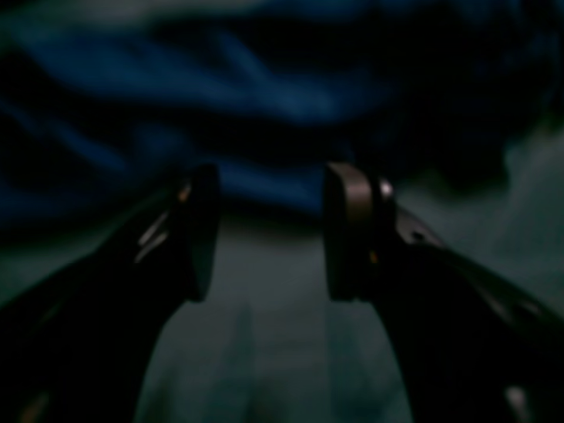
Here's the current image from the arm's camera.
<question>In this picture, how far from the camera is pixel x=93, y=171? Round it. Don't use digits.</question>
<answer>seventeen centimetres</answer>
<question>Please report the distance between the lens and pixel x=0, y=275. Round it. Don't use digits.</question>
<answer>fifteen centimetres</answer>
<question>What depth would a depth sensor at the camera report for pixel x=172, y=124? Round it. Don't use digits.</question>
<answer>eighteen centimetres</answer>
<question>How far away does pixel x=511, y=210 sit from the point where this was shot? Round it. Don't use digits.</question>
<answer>twenty centimetres</answer>
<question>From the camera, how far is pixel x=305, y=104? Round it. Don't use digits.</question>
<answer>twenty centimetres</answer>
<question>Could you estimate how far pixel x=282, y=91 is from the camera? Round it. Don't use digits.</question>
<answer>twenty centimetres</answer>
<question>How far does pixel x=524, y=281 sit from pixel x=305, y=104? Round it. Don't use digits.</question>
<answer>seventeen centimetres</answer>
